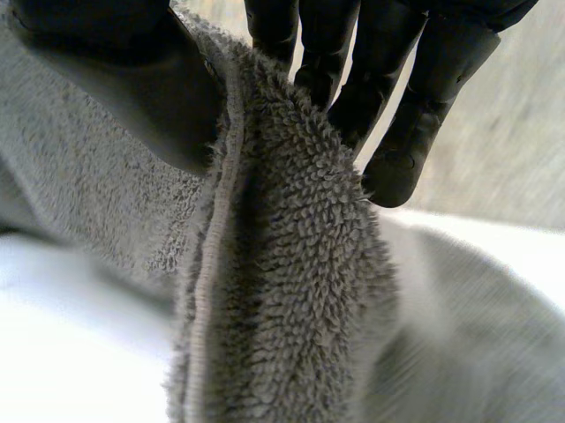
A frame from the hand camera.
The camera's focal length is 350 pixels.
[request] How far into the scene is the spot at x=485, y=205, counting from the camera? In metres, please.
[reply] 0.529 metres
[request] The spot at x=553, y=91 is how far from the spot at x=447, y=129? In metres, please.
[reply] 0.137 metres
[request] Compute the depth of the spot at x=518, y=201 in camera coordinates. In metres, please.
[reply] 0.505 metres
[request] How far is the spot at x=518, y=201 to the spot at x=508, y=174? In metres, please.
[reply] 0.041 metres
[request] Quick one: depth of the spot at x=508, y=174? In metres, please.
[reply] 0.506 metres
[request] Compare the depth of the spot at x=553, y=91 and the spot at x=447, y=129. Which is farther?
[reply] The spot at x=447, y=129
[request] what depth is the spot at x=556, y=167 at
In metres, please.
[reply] 0.474 metres
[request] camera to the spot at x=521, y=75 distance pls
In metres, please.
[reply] 0.480 metres
